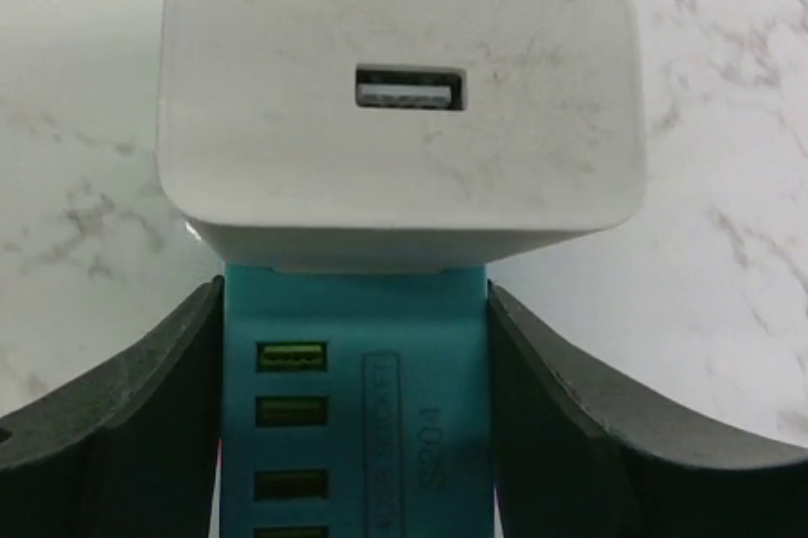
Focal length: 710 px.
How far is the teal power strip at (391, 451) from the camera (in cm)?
12.4
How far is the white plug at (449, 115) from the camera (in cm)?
7.7
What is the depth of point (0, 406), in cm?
14.4
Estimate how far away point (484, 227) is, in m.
0.07
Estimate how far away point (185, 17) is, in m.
0.07
